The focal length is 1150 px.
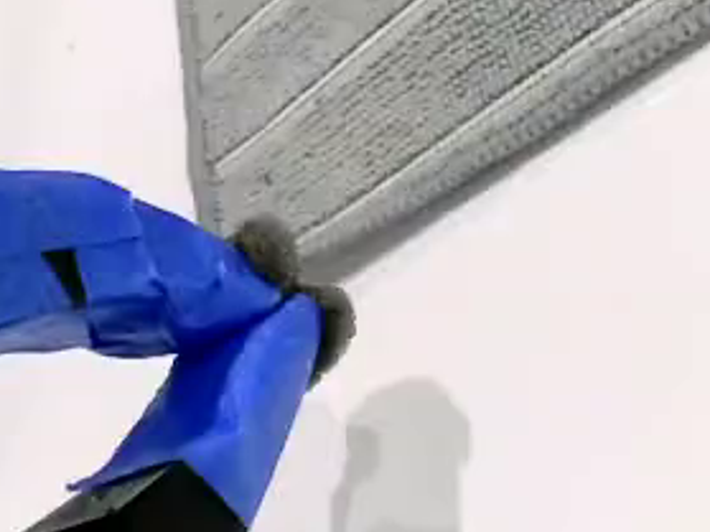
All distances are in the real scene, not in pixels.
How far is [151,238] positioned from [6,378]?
5.24 inches

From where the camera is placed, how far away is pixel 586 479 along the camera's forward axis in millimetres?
141

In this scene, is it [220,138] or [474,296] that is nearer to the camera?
[474,296]

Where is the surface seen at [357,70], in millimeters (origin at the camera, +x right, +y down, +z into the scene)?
(0, -32, 188)

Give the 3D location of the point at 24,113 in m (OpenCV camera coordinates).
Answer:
(-0.074, -0.034, 0.259)

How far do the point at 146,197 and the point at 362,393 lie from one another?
7.2 centimetres

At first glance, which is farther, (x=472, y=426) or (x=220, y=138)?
(x=220, y=138)

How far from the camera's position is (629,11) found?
152 mm

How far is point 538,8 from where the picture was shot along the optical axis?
0.16 m

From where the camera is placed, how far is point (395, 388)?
16.6 centimetres

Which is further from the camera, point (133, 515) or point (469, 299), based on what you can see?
point (469, 299)

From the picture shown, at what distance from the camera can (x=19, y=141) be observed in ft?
0.85

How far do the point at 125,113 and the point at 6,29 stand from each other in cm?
6.2

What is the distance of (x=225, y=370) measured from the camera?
12.0cm

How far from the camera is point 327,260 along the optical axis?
0.601 ft

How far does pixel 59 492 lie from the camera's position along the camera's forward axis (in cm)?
21.2

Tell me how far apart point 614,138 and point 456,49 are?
34mm

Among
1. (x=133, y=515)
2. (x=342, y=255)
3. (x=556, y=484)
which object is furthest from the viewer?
(x=342, y=255)

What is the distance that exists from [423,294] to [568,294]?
25mm

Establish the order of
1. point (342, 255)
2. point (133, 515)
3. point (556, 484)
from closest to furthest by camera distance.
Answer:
point (133, 515), point (556, 484), point (342, 255)

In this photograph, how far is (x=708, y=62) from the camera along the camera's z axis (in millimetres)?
143

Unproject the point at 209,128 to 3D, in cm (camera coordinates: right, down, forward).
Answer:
(-2.7, -2.5, 21.2)

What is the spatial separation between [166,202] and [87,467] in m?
0.05
